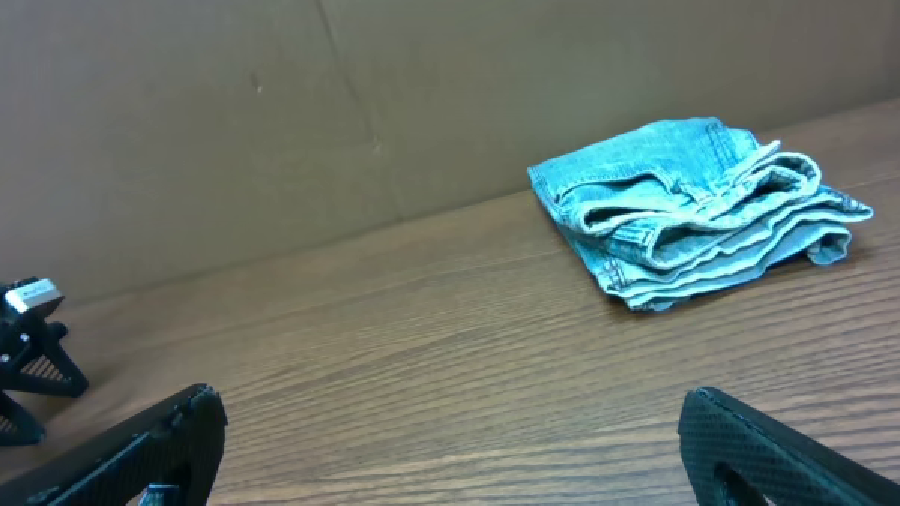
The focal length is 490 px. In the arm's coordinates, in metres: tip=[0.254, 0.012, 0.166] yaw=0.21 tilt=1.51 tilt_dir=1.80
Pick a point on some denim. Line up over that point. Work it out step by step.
Denim: pixel (681, 203)
Where the gripper would land: below the image
Error right in the image ~ 0.157 m
Error up in the image ~ 0.305 m
Image right, in the arm's axes = (cos(yaw), sin(yaw)) = (cos(0.21), sin(0.21)) = (0.978, 0.208)
Image up, in the arm's axes = (-sin(yaw), cos(yaw)) = (-0.208, 0.978)
Move = error right * image right + error up * image up = 0.157 * (0.978, 0.208) + 0.305 * (-0.208, 0.978) = (0.090, 0.331) m
Goal = tip + move = (0.254, 0.012) + (0.090, 0.331) = (0.344, 0.343) m
Length of the move = sqrt(0.090**2 + 0.331**2) = 0.343 m
Lined up before moving (within 0.02 m)? 0.343 >= 0.02, so no
